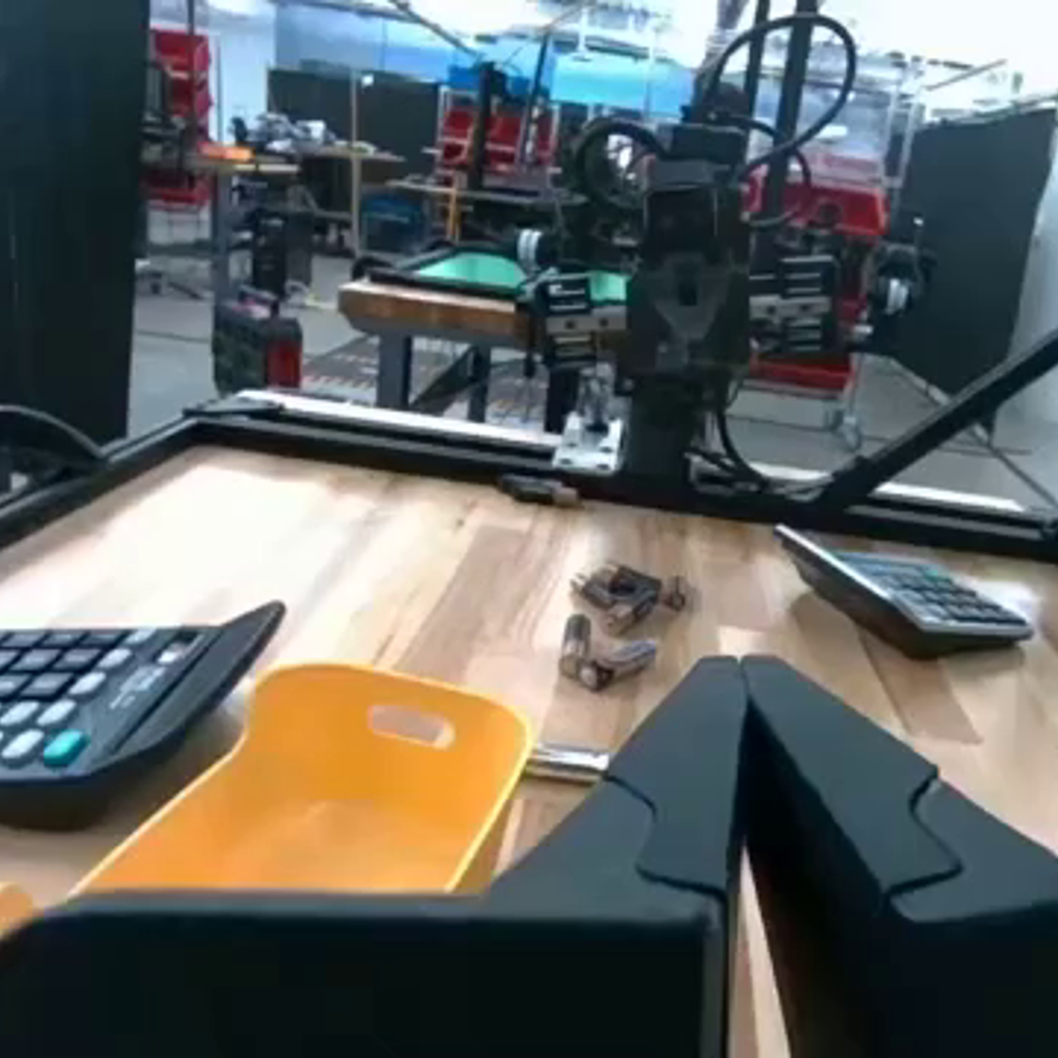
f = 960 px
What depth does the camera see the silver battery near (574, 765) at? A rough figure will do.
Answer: Approximately 41 centimetres
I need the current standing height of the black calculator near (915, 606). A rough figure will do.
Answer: Approximately 3 centimetres
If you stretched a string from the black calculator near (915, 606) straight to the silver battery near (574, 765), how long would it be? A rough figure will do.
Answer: Approximately 26 centimetres
